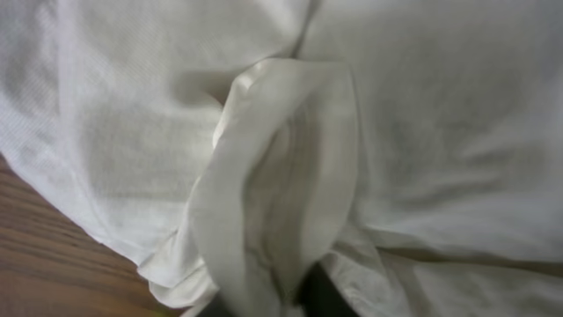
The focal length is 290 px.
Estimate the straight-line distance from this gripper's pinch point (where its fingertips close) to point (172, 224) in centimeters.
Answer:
3.7

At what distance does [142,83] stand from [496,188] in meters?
0.126

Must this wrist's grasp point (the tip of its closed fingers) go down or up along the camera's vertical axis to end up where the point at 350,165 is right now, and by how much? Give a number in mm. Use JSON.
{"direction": "up", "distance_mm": 31}

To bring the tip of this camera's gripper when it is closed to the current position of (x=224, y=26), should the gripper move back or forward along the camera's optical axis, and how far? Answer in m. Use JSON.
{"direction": "back", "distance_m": 0.021}

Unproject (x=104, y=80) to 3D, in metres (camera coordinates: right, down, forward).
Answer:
(-0.047, -0.021, 0.075)

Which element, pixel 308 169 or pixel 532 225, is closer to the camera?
pixel 308 169

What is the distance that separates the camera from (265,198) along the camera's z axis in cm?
8.6

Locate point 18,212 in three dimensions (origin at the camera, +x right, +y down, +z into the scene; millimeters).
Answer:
(-119, 24, 128)

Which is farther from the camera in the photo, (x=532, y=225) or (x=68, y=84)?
(x=532, y=225)

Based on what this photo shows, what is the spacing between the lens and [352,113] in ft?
0.298

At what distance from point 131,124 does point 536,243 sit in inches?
6.66

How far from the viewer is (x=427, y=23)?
0.077 metres

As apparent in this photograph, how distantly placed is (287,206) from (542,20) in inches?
3.45

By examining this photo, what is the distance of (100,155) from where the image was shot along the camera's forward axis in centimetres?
8.1

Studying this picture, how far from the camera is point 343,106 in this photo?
8.9cm

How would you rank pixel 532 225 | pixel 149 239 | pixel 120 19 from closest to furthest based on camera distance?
1. pixel 120 19
2. pixel 149 239
3. pixel 532 225

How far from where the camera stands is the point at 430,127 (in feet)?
0.311

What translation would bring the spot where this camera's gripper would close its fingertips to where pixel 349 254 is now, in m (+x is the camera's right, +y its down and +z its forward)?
(0.029, 0.006, 0.023)

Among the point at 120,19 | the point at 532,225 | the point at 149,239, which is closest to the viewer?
the point at 120,19

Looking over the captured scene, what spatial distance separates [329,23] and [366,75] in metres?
0.019

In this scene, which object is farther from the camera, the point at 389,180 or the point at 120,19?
the point at 389,180

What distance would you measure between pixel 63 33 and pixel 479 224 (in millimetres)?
159

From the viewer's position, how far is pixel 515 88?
0.087 metres

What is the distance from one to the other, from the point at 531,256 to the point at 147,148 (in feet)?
0.558

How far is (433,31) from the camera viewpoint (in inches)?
3.10

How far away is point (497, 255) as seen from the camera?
13.2cm

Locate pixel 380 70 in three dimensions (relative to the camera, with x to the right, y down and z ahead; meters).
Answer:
(0.029, -0.026, 0.085)
